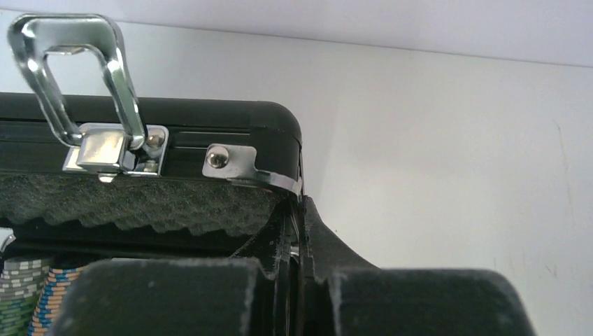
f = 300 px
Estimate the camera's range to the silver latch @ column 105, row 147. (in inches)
4.2 in
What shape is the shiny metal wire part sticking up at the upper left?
a rounded, open loop
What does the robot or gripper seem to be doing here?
opening or closing a case
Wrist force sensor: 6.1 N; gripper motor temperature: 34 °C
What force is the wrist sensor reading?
The wrist force sensor reads 6.1 N.
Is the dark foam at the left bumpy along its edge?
Yes, the foam has a wavy, bumpy edge.
